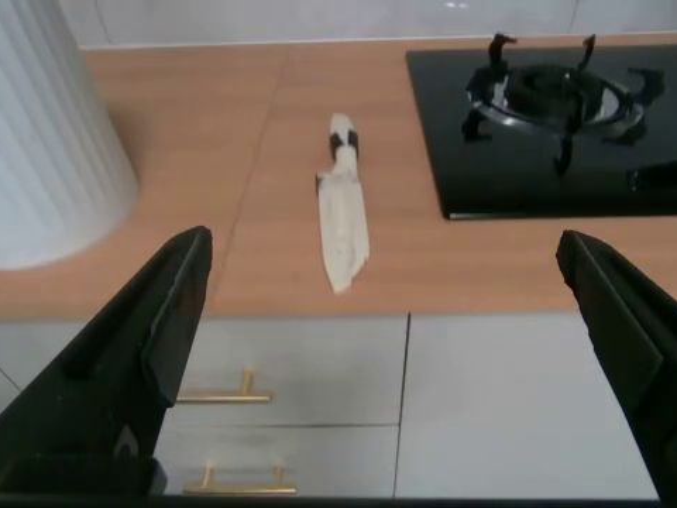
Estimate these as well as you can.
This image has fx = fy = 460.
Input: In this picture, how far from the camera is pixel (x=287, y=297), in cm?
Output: 36.7
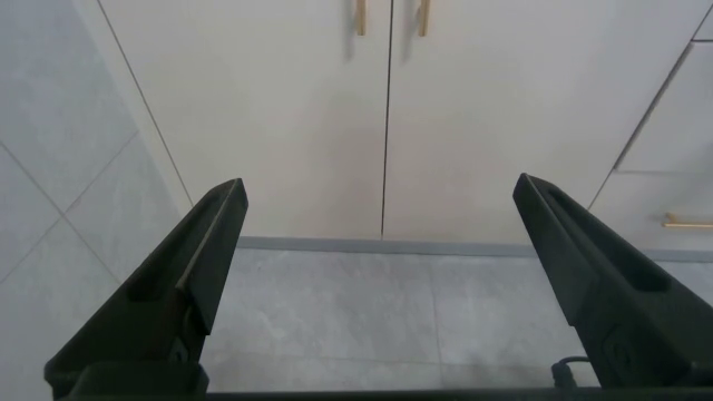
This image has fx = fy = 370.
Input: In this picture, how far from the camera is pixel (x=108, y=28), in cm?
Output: 51.8
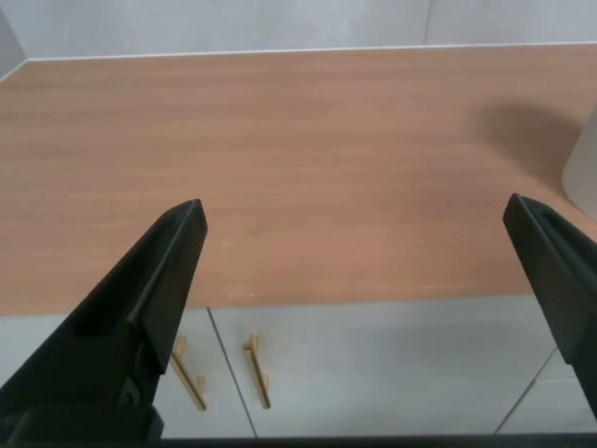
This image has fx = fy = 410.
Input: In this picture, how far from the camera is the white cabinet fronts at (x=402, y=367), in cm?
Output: 49.7
